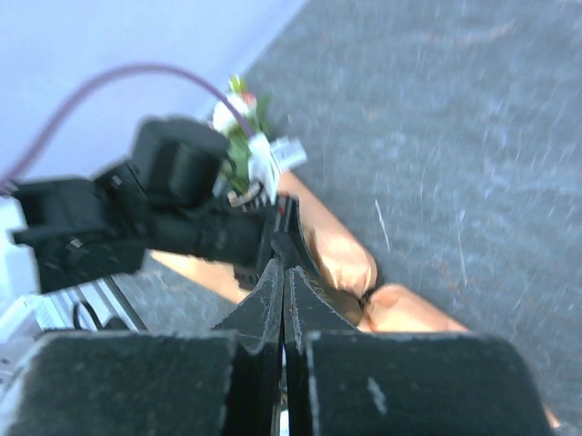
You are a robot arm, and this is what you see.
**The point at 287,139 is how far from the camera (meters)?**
I'd say 0.540 meters.

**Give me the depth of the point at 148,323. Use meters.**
Somewhere near 0.505 meters.

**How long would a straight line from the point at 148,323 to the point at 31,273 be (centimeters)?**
Looks like 29.5 centimeters.

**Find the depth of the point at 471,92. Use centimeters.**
Approximately 45.8 centimeters.

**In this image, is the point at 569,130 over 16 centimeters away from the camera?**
yes

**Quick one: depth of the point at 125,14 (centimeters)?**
52.4 centimeters, roughly.

